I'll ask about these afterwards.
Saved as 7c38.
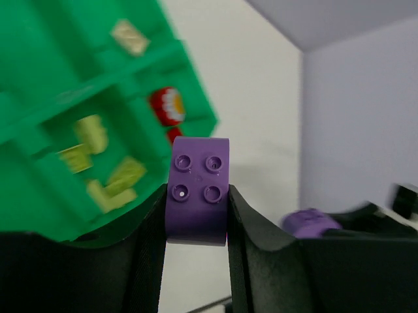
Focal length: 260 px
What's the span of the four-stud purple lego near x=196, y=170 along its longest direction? 2.2 in
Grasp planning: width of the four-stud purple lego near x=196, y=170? 1.2 in
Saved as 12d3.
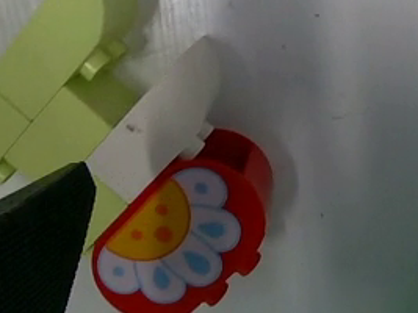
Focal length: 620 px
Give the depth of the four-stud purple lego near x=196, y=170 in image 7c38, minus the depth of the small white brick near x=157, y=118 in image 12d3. -1.7 in
